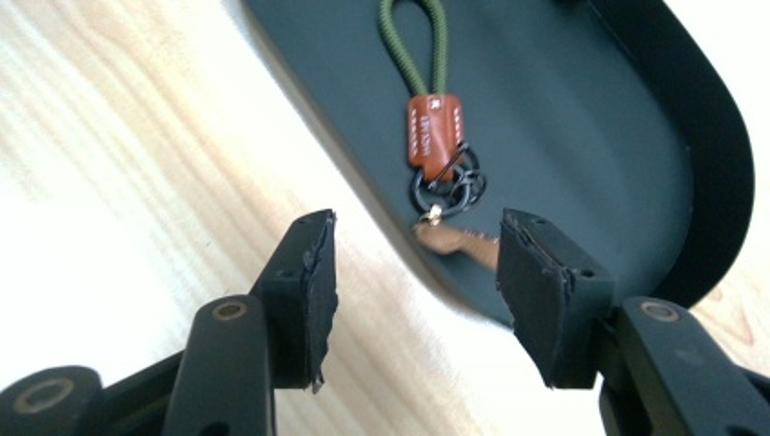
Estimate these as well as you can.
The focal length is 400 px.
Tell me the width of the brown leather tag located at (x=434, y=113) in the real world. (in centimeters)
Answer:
2.5 cm
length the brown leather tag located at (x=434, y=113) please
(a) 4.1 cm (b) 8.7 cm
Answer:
a
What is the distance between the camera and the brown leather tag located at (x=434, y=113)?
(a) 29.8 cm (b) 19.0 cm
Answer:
b
